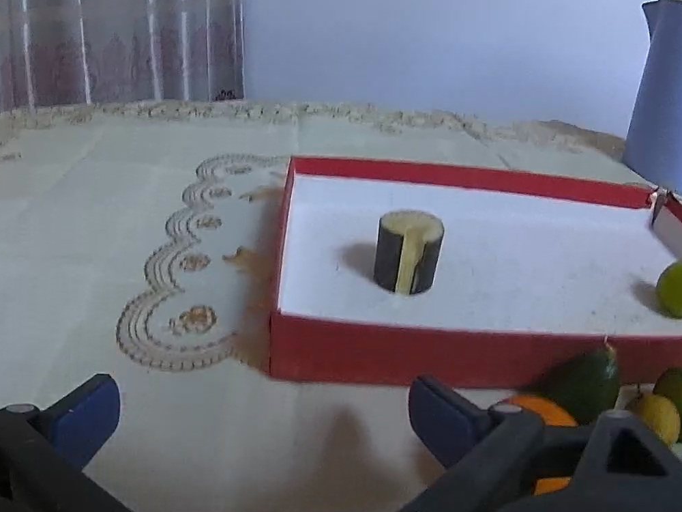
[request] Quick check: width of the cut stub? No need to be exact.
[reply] ~3 cm
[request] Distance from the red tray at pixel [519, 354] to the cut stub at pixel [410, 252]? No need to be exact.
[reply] ~8 cm
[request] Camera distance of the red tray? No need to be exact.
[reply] ~19 cm
